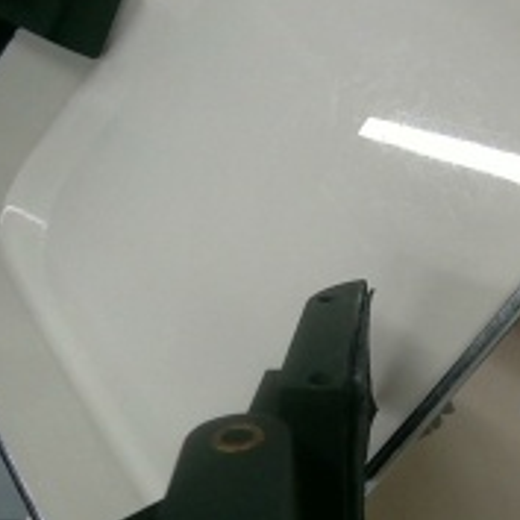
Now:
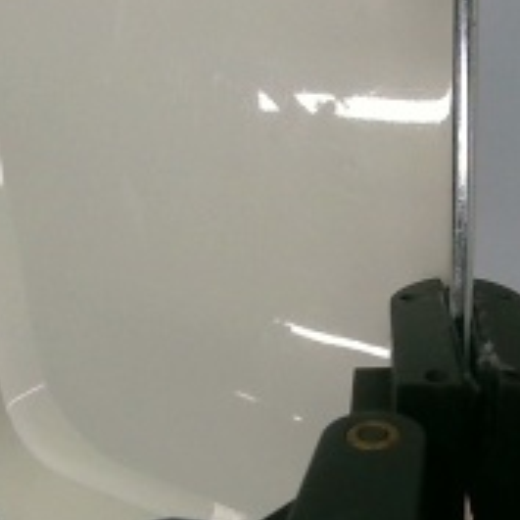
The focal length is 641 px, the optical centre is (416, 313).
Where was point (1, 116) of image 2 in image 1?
out of view
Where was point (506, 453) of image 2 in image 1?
on the gripper
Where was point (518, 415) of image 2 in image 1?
on the gripper
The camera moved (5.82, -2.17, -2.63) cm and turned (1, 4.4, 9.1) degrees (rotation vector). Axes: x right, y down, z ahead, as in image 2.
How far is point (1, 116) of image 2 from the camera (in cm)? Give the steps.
In image 1: out of view, so can't triangulate
Depth: about 14.7 cm
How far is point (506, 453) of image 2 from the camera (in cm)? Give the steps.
In image 1: it moves with the camera, so can't triangulate
Depth: about 7.2 cm
